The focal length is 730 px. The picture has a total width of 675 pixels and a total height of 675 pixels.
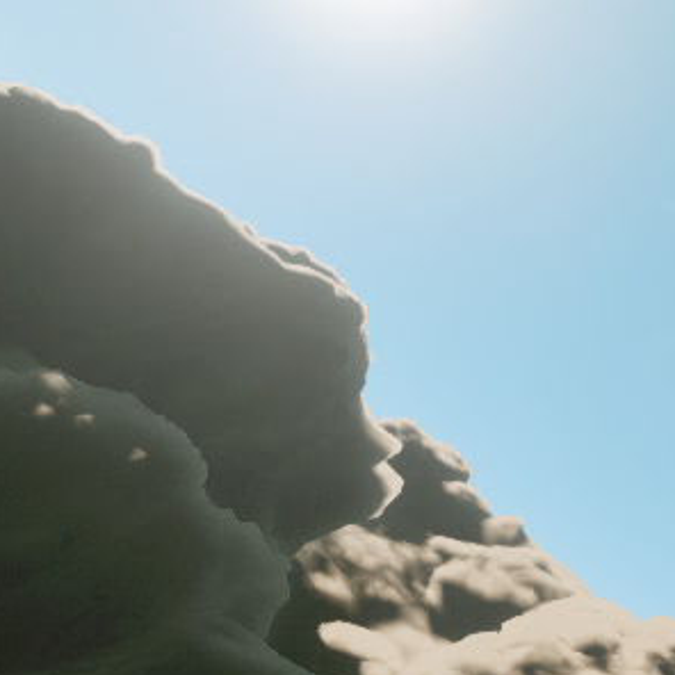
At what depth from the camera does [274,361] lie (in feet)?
182

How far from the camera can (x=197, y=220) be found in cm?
5383

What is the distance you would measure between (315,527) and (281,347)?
21.8m

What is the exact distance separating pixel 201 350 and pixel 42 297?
10.9 meters

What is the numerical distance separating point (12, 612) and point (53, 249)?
2792 cm

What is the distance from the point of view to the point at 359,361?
64.6m

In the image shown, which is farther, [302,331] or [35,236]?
[302,331]

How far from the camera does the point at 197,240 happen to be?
53030 mm

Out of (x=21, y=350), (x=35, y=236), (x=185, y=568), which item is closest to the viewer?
(x=185, y=568)

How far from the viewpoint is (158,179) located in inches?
2155

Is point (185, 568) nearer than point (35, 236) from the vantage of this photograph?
Yes

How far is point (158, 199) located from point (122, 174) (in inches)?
123

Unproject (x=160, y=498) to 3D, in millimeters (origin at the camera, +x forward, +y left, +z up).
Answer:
(34329, 7742, -7148)

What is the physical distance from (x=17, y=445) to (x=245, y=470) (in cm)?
2762

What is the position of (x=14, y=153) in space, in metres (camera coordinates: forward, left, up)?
(51.90, 21.54, 12.54)

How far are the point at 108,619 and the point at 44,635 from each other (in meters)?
2.29

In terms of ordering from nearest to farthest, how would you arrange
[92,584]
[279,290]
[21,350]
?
[92,584]
[21,350]
[279,290]

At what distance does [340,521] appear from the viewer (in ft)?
232

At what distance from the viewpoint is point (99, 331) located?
166 feet

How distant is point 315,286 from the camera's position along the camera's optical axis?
58236 mm

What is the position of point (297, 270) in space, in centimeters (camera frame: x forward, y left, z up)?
(5766, 290, 534)

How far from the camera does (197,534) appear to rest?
3528 centimetres

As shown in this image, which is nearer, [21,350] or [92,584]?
[92,584]
